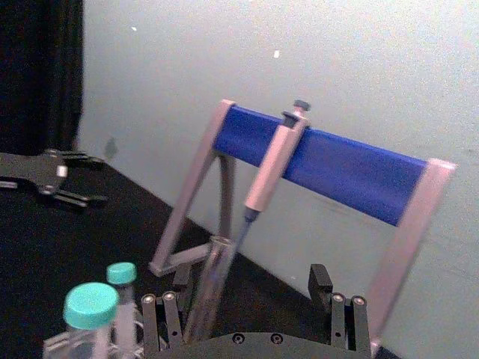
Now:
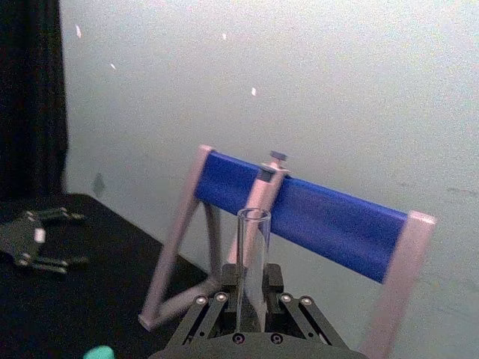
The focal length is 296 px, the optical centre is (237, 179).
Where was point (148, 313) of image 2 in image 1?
[159, 261]
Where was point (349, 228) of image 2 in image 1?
[367, 175]
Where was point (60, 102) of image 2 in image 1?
[76, 65]
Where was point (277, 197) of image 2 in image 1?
[297, 147]
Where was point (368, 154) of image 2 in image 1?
[387, 116]
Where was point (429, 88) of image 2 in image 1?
[455, 49]
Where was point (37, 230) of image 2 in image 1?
[59, 167]
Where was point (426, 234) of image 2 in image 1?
[444, 178]
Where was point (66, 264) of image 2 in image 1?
[87, 199]
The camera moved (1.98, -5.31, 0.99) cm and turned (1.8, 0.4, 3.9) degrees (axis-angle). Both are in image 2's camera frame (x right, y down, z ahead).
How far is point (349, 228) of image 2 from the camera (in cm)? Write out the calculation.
Match in image 1: (367, 175)
Lens distortion: small
Corrected for the turn = (367, 175) rotated by (-1.8, -0.4, -3.9) degrees = (364, 176)
Shift in y = 176 - 228 = -52 px
Pixels from centre = 176 - 179 = -3 px
Depth = (focal length * move down - pixels from centre * move ahead) / shift = (296 * (-5.31) - (-3) * 0.99) / (-52) = (-1571.76 - (-2.97)) / (-52) = -1568.79 / (-52) = 30.2 cm
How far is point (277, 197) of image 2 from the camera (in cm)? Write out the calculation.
Match in image 1: (297, 147)
Lens distortion: small
Corrected for the turn = (297, 147) rotated by (-1.8, -0.4, -3.9) degrees = (293, 152)
Shift in y = 152 - 197 = -45 px
Pixels from centre = 152 - 179 = -27 px
Depth = (focal length * move down - pixels from centre * move ahead) / shift = (296 * (-5.31) - (-27) * 0.99) / (-45) = (-1571.76 - (-26.73)) / (-45) = -1545.03 / (-45) = 34.3 cm
